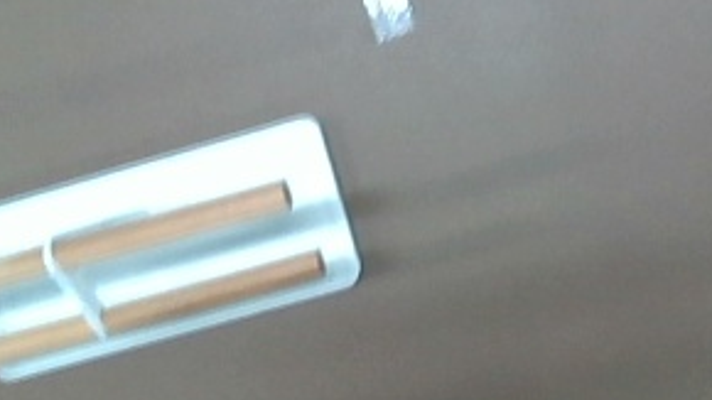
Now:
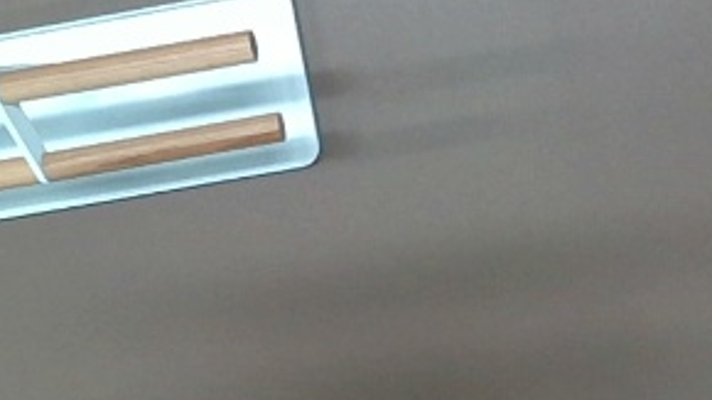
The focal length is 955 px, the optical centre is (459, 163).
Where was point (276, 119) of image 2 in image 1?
[315, 256]
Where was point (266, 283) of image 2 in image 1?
out of view
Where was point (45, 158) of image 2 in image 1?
[103, 314]
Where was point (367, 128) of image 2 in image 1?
[403, 243]
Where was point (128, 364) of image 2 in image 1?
out of view
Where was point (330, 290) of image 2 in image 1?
out of view
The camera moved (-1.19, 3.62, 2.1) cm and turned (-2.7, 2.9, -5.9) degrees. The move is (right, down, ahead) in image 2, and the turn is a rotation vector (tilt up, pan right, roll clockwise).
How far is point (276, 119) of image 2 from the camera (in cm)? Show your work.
In image 1: (315, 256)
Lens distortion: small
Corrected for the turn = (315, 256) rotated by (2.7, -2.9, 5.9) degrees = (259, 194)
Parallax in y = 194 - 119 = 75 px
Pixels from centre = 194 - 163 = 31 px
Depth = (focal length * move down - pixels from centre * move ahead) / parallax = (955 * 3.62 - 31 * 2.1) / 75 = (3457.1 - 65.1) / 75 = 3392 / 75 = 45.2 cm
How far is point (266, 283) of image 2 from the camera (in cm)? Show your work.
In image 1: out of view, so can't triangulate
Depth ≈ 56.9 cm
